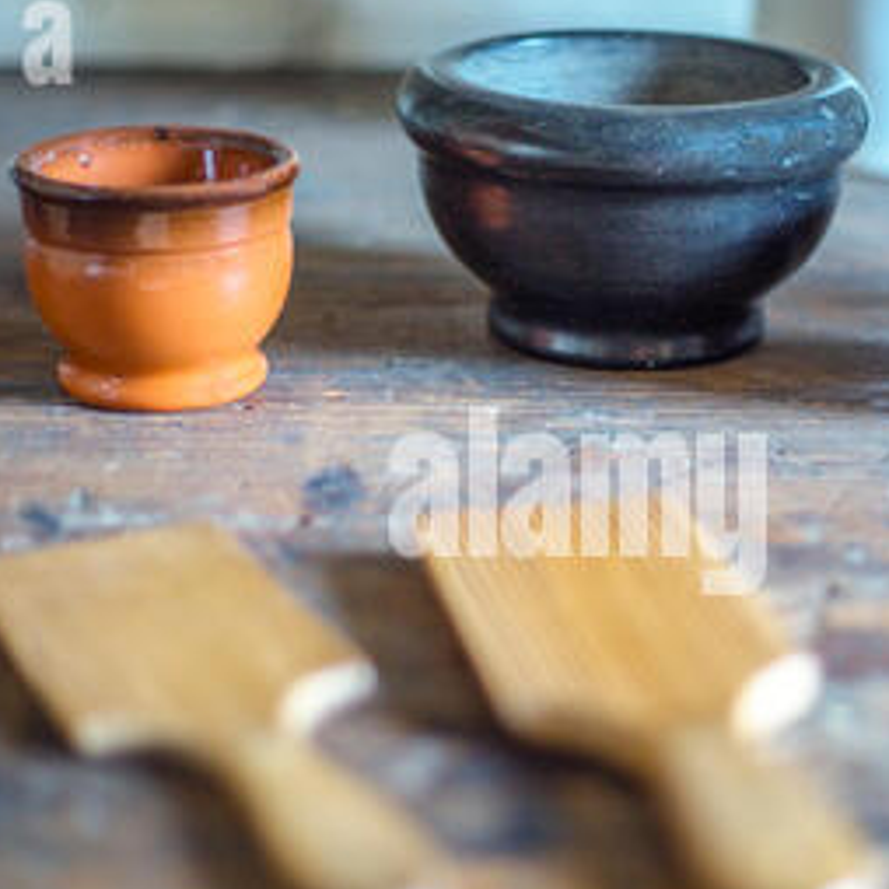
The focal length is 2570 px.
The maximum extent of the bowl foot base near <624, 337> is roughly 9.2 centimetres.
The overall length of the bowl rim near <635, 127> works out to 15.2 centimetres.
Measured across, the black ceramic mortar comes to 13.8 centimetres.
